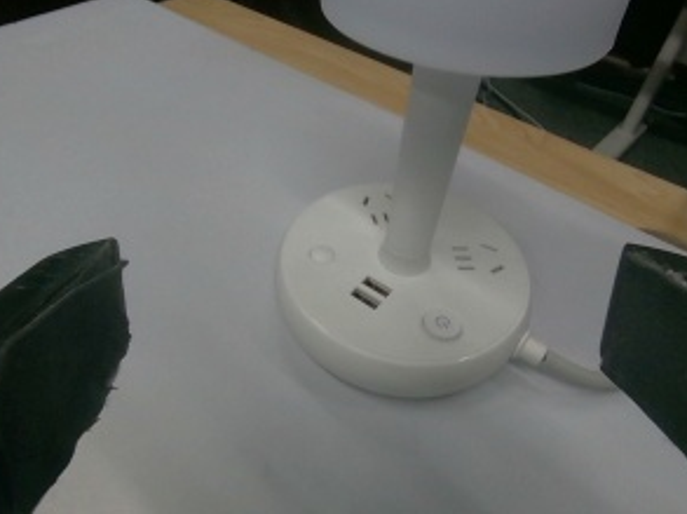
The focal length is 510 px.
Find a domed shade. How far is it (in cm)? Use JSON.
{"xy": [472, 12], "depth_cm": 12.1}
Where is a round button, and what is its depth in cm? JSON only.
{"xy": [441, 325], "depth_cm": 20.7}
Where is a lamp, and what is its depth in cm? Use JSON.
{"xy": [404, 273], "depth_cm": 22.6}
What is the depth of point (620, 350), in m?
0.082
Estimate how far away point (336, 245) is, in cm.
24.0
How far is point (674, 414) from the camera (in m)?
0.074
